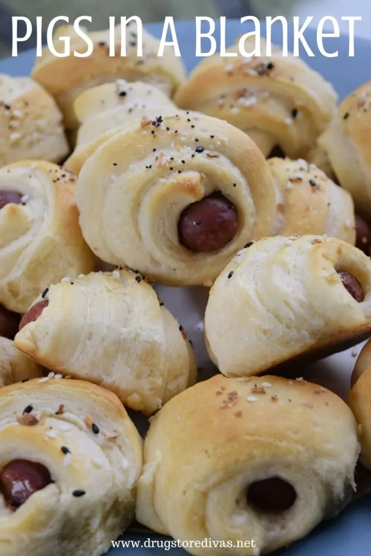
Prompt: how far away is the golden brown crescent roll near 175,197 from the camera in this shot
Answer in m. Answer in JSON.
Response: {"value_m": 0.240}

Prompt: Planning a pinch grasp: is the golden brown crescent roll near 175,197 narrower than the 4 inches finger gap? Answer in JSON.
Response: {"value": true}

